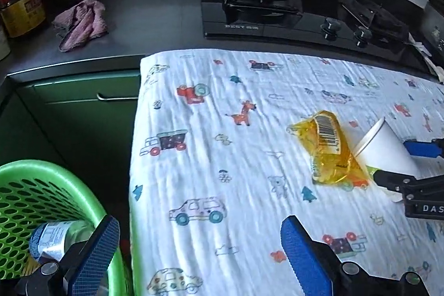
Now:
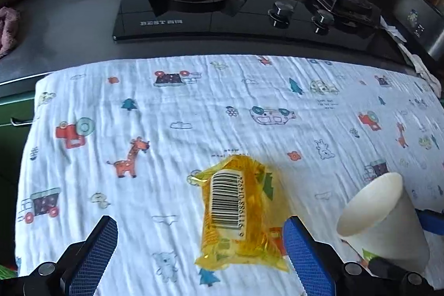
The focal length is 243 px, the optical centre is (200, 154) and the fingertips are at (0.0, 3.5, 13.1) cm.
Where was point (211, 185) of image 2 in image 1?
[315, 121]
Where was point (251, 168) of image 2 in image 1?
[334, 118]
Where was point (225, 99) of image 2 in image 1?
[303, 83]
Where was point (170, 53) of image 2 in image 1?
[255, 50]
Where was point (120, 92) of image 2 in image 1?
[226, 71]
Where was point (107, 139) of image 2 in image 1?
[222, 100]
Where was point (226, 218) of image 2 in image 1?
[329, 139]
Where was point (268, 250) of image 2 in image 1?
[348, 174]
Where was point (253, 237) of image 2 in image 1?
[345, 154]
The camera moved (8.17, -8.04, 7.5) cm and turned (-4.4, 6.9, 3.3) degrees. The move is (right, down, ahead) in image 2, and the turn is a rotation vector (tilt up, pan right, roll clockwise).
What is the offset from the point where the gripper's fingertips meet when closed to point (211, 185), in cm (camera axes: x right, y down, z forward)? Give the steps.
Match in image 1: (315, 121)
Lens distortion: noticeable, but triangulation still works here
With the camera's turn undone = (315, 121) rotated by (4.4, -6.9, -3.3) degrees = (280, 98)
Parallax in y = 98 - 185 = -87 px
Pixels from centre = 98 - 154 = -56 px
Depth = (focal length * move down - pixels from centre * move ahead) / parallax = (243 * (-8.04) - (-56) * 7.5) / (-87) = (-1953.72 - (-420)) / (-87) = -1533.72 / (-87) = 17.6 cm
Right of the camera = (x - centre x) * depth / focal length = (211 - 200) * 17.6 / 243 = 0.8 cm
Down from the camera = (y - centre y) * depth / focal length = (185 - 154) * 17.6 / 243 = 2.2 cm
Offset = (right, down, depth) - fingertips = (0.8, 2.2, 17.6) - (0.0, 3.5, 13.1) = (0.8, -1.3, 4.5) cm
Would closing now pinch that exact spot? no
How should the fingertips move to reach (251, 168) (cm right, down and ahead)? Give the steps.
Match in image 1: (334, 118)
Lens distortion: too large to triangulate
Depth: about 18.5 cm
Right of the camera = (x - centre x) * depth / focal length = (251 - 200) * 18.5 / 243 = 3.9 cm
Down from the camera = (y - centre y) * depth / focal length = (168 - 154) * 18.5 / 243 = 1.1 cm
Offset = (right, down, depth) - fingertips = (3.9, 1.1, 18.5) - (0.0, 3.5, 13.1) = (3.9, -2.4, 5.4) cm
Would closing now pinch that exact spot? no
